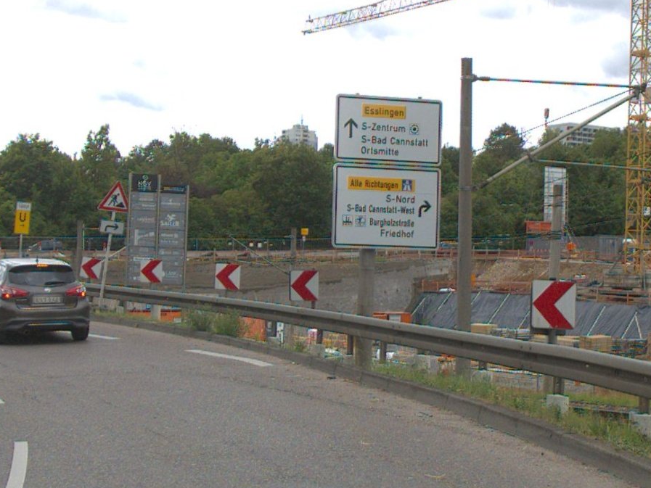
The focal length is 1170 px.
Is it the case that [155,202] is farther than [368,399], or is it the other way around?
[155,202]

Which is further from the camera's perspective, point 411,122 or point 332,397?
point 411,122

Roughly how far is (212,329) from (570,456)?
46.9 feet

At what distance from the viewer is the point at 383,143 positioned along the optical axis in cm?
1859

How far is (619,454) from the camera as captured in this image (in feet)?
28.8

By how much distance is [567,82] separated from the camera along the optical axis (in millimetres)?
19359

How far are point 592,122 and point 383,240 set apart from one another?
13.3ft

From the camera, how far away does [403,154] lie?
18689 mm

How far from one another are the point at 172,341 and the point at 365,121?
21.6 feet

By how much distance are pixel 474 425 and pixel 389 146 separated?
7.84 m

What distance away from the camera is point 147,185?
28.6 m

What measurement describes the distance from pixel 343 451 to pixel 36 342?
549 inches

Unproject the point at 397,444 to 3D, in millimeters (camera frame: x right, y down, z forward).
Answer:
(617, 1647, 10028)

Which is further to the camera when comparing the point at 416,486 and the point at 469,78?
the point at 469,78

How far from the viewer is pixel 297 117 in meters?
18.4

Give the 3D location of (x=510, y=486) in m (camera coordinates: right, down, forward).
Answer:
(1.29, 1.61, 8.08)

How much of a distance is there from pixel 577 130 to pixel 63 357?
922 centimetres

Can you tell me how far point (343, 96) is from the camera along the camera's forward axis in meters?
18.5

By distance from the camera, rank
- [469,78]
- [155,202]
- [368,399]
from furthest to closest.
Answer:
[155,202], [469,78], [368,399]

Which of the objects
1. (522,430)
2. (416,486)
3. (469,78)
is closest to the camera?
(416,486)

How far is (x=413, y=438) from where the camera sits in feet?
34.2

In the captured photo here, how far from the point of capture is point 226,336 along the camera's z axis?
71.2 ft

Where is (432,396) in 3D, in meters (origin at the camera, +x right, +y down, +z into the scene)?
(1.21, 1.65, 13.28)
